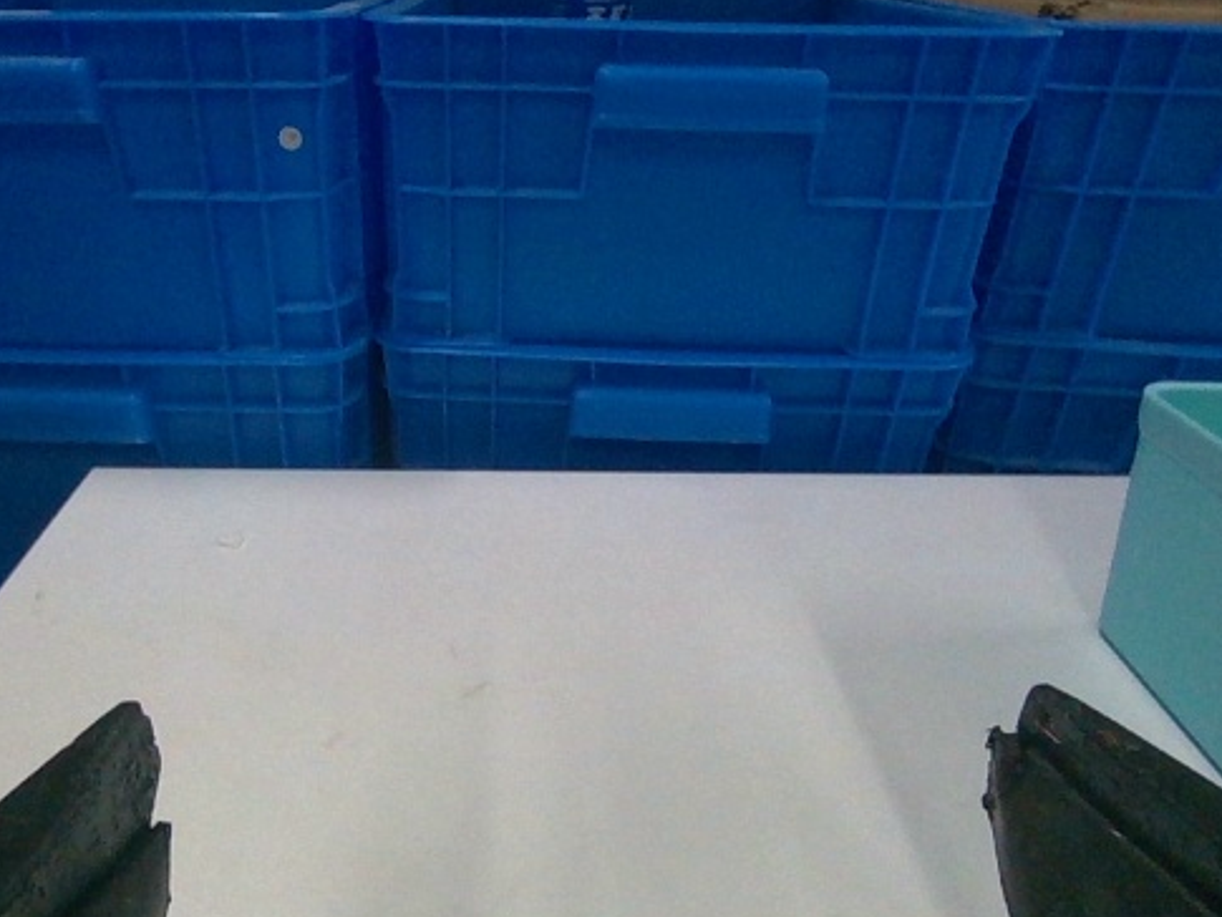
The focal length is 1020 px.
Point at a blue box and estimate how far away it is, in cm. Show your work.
Pixel: (1203, 568)
Edges: (1189, 384), (1189, 739)
Size in the image = 739 - 384 = 355 px
True size ≈ 13.0 cm
Depth = focal length * true size / size in the image = 1020 * 13.0 / 355 = 37.4 cm
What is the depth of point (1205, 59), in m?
0.485
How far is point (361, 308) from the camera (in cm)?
53.1
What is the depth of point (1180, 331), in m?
0.554
